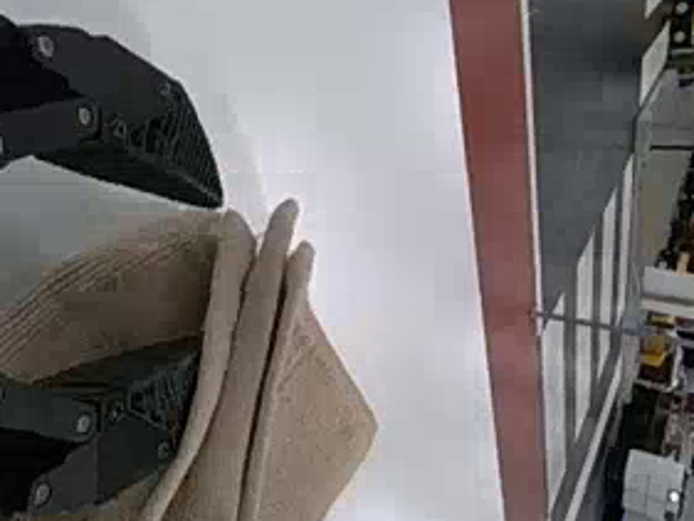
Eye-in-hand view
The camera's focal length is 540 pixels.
[request] From this vantage point, how far off is the spot at pixel 398,260 (m)? Roughly is fine. Just the number.
[reply] 0.4
[request] Need depth of the spot at pixel 537,102 from the camera. Answer in m. Roughly is fine. Just the number.
[reply] 3.1
[request] What distance is the spot at pixel 655,3 from the camera at (m)? Roughly is fine. Just the number.
[reply] 5.9
[request] Give me the range from the camera to the spot at pixel 628,425. Answer in m. Roughly is fine. Just the number.
[reply] 8.0
[request] I want to know how far the spot at pixel 300,80 is from the camera. Answer in m. Roughly is fine. Just the number.
[reply] 0.3
[request] Report the depth value at the spot at pixel 421,482. Answer in m. Roughly is fine. Just the number.
[reply] 0.5
[request] what is distance of the spot at pixel 680,55 to the camera
Answer in m. Roughly is fine. Just the number.
[reply] 7.2
[request] If you stretched a string from the spot at pixel 680,55 straight to the spot at pixel 537,102, how long would it be (m)? Roughly is fine. Just the number.
[reply] 5.8
